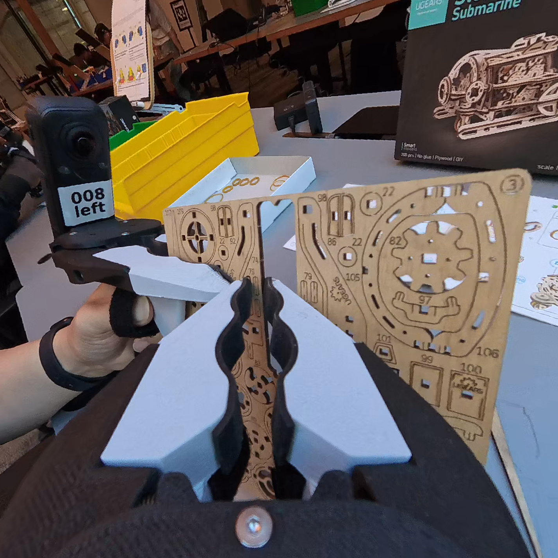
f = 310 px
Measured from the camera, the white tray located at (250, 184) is 560 millimetres away.
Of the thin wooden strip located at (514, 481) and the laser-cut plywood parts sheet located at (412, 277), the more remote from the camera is the thin wooden strip.
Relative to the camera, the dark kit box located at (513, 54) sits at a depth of 320 millimetres.
